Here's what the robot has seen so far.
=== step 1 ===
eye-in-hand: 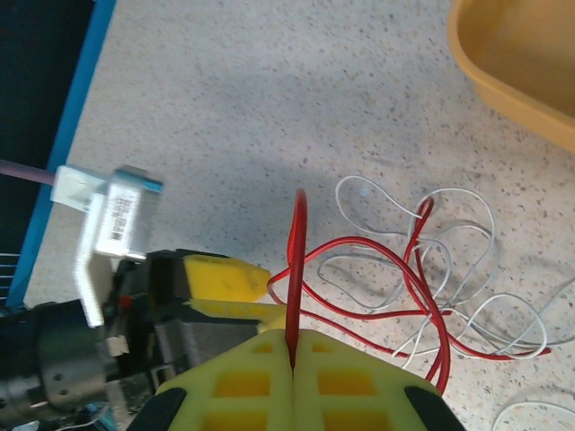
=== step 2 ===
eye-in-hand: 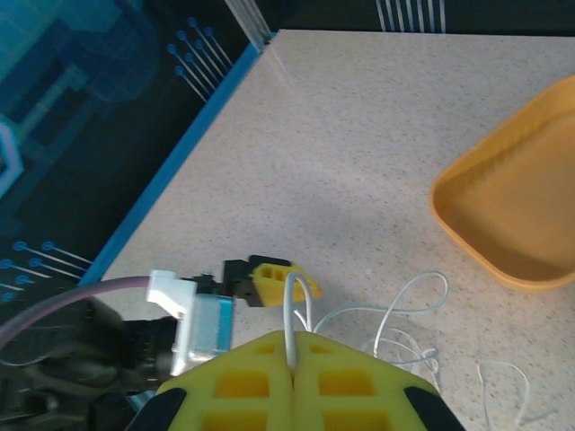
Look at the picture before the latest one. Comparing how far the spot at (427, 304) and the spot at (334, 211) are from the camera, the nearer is the spot at (427, 304).
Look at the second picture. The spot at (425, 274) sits 41.7 centimetres from the camera.
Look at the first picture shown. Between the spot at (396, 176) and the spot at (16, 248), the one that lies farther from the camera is the spot at (16, 248).
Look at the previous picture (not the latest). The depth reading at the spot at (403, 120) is 27.9 centimetres.
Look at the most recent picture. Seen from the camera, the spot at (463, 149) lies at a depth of 47.1 centimetres.
